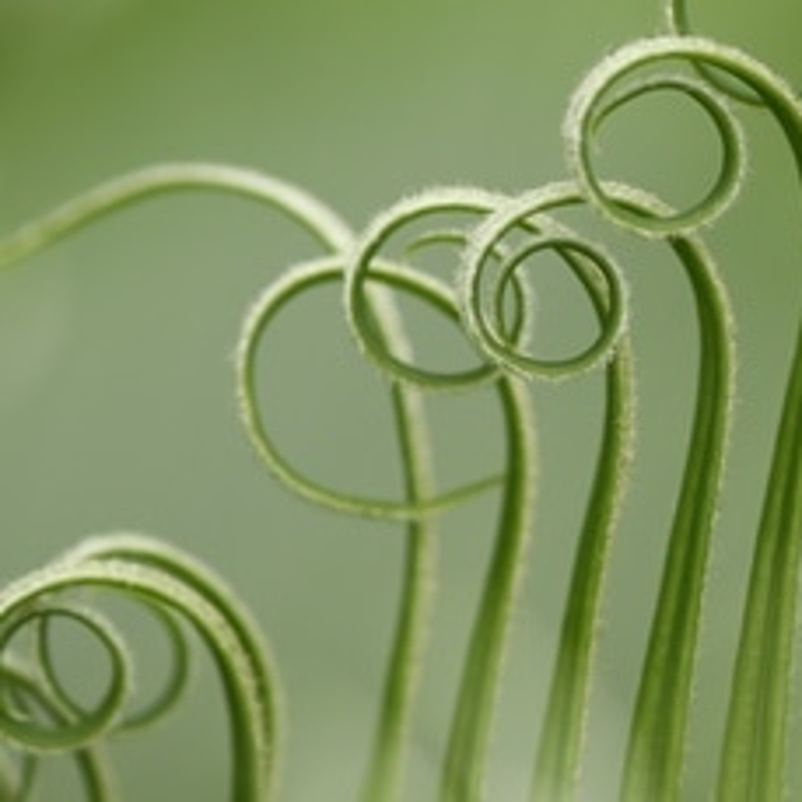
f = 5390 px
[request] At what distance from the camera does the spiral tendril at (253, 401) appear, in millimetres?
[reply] 257 millimetres.
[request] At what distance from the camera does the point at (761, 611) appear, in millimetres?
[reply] 240 millimetres.
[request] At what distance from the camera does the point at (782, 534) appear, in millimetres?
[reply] 239 millimetres.
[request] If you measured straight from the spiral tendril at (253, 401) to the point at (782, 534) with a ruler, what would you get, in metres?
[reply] 0.032 metres.
